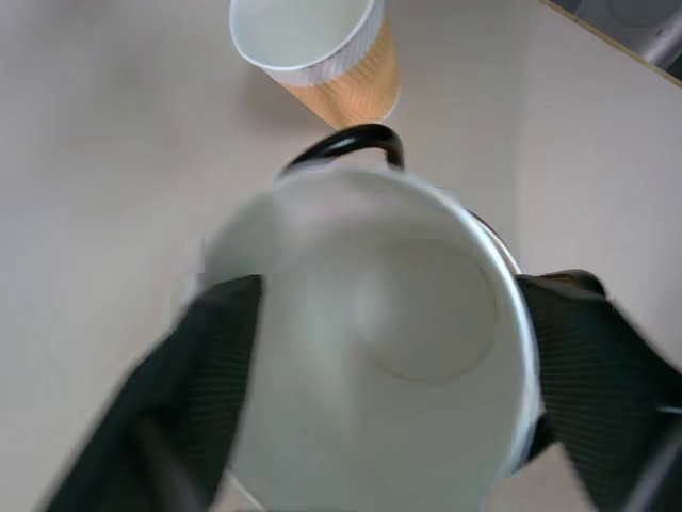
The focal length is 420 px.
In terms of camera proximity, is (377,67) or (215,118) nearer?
(377,67)

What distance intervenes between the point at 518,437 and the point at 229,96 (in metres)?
0.276

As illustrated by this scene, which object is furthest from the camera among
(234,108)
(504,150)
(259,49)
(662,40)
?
(662,40)

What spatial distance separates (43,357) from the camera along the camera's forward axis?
1.035ft

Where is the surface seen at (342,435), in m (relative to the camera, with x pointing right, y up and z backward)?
(0.000, -0.054, -0.127)

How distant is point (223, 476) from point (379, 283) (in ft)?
0.291

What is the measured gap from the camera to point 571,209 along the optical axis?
21.3 cm

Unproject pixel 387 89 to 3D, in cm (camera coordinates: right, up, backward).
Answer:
(2.5, 9.4, -23.1)

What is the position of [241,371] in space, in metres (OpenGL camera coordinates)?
(-0.019, -0.022, -0.082)

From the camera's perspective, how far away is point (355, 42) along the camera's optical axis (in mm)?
178

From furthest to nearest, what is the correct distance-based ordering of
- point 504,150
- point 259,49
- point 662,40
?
point 662,40 → point 504,150 → point 259,49

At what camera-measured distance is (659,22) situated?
34.0cm

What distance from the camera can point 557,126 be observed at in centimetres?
22.0

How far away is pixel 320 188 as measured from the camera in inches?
3.76

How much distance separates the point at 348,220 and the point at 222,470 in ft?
0.214

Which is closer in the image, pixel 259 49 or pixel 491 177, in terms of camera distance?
pixel 259 49

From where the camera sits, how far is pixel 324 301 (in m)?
0.140

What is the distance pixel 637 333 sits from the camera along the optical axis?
6.8cm

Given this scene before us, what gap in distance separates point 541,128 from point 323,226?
17.1cm

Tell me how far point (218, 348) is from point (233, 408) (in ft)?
0.045

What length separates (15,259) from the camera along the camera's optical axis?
1.109ft

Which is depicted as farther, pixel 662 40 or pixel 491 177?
pixel 662 40
